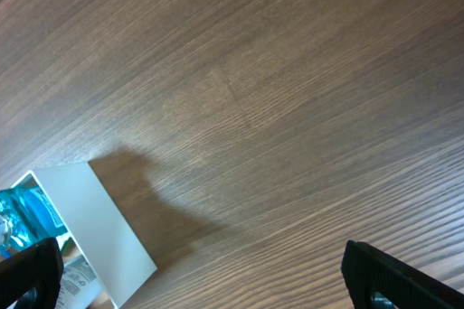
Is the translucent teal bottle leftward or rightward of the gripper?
Left

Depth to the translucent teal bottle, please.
302 millimetres

